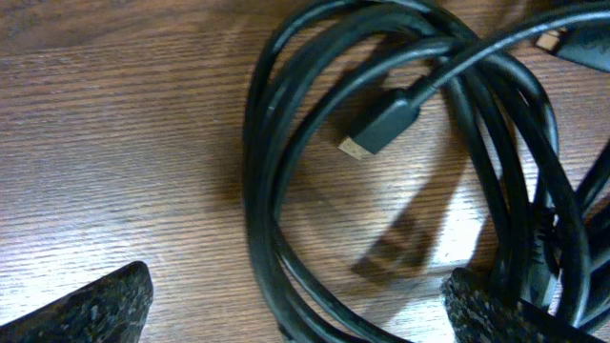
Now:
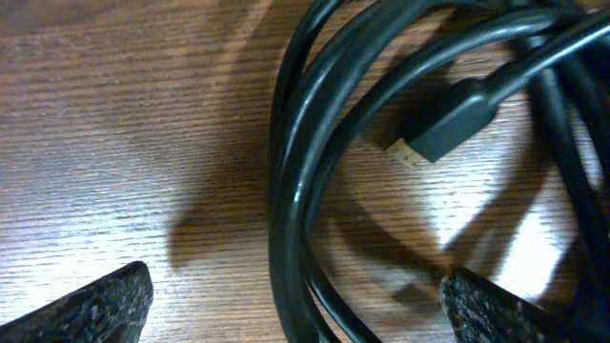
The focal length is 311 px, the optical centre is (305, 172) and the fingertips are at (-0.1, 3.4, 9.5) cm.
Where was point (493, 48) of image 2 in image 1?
[414, 64]
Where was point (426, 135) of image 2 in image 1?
[366, 133]
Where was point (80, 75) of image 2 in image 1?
[79, 88]
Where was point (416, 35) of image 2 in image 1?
[357, 54]
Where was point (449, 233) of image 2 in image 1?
[393, 213]
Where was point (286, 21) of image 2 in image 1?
[254, 43]
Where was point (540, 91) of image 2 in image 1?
[452, 97]
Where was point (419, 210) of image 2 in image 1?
[368, 194]
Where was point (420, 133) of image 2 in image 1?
[362, 132]
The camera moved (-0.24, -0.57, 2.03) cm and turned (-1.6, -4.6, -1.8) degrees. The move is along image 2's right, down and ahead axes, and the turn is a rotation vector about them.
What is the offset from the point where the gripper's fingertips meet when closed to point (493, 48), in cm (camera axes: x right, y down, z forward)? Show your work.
Match in image 1: (414, 64)
Lens distortion: small
With the camera's turn undone = (414, 64) rotated by (1.6, 4.6, 1.8) degrees = (448, 54)
Parallax in x = 448 - 493 = -45 px
Pixels from centre = 448 - 305 = 143 px
Depth = (focal length × move right - pixels from centre × move ahead) / parallax = (311 × (-0.24) - 143 × 2.03) / (-45) = (-74.64 - 290.29) / (-45) = -364.93 / (-45) = 8.1 cm
Right of the camera = (x - centre x) × depth / focal length = (493 - 305) × 8.1 / 311 = 4.9 cm
Down from the camera = (y - centre y) × depth / focal length = (48 - 172) × 8.1 / 311 = -3.2 cm
From the fingertips = (right, down, depth) - fingertips = (4.9, -3.2, 8.1) - (-0.1, 3.4, 9.5) = (5.0, -6.6, -1.4) cm
Between the fingers? no
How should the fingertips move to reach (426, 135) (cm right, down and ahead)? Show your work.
Match in image 1: (366, 133)
Lens distortion: small
With the camera's turn undone = (366, 133) rotated by (1.6, 4.6, 1.8) degrees = (394, 126)
Parallax in x = 394 - 426 = -32 px
Pixels from centre = 394 - 305 = 89 px
Depth = (focal length × move right - pixels from centre × move ahead) / parallax = (311 × (-0.24) - 89 × 2.03) / (-32) = (-74.64 - 180.67) / (-32) = -255.31 / (-32) = 8.0 cm
Right of the camera = (x - centre x) × depth / focal length = (426 - 305) × 8.0 / 311 = 3.1 cm
Down from the camera = (y - centre y) × depth / focal length = (135 - 172) × 8.0 / 311 = -1.0 cm
From the fingertips = (right, down, depth) - fingertips = (3.1, -1.0, 8.0) - (-0.1, 3.4, 9.5) = (3.2, -4.4, -1.5) cm
Between the fingers? no
